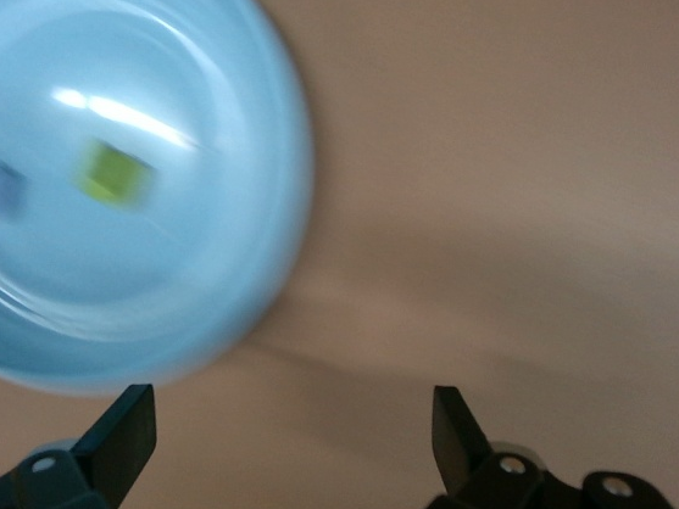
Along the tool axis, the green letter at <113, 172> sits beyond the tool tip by 5 cm.
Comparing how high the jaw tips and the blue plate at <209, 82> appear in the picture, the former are lower.
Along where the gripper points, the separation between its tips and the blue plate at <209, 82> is 5 cm.
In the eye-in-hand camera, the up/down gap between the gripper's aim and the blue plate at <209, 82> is 12 cm up.
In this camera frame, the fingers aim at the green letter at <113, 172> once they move up.
